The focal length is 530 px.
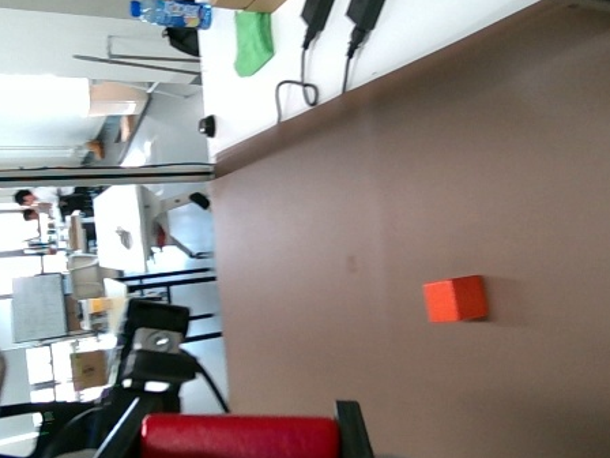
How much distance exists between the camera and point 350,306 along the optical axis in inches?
34.89

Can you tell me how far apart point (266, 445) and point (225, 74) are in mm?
1277

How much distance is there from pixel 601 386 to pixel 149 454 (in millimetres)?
511

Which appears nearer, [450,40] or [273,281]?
[450,40]

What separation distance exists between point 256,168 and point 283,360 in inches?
16.82

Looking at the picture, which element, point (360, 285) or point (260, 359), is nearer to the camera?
point (360, 285)

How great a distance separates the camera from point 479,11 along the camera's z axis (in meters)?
0.612

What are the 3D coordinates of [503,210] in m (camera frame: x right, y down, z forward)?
(0.221, -0.020, 0.597)

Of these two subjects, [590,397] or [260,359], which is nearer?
[590,397]

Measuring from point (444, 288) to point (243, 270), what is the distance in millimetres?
748

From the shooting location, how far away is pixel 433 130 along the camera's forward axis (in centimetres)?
68.6

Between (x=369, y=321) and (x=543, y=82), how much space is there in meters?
0.442

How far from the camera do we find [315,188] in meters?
0.964

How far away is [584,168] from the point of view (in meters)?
0.511

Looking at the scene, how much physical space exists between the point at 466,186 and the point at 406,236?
0.434ft

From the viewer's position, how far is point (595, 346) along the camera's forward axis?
51.4 centimetres

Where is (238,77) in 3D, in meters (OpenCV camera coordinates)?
(-0.157, -0.358, 1.243)

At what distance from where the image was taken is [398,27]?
737 mm

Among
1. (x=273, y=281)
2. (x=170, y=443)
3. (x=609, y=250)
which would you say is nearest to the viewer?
(x=170, y=443)

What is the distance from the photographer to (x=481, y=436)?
65.0 centimetres

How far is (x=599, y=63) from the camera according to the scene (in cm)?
49.1

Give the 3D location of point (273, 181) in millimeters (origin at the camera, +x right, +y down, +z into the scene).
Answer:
(-68, -99, 1112)

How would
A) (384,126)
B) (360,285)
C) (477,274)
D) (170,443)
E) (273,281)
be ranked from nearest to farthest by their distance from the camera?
(170,443) < (477,274) < (384,126) < (360,285) < (273,281)
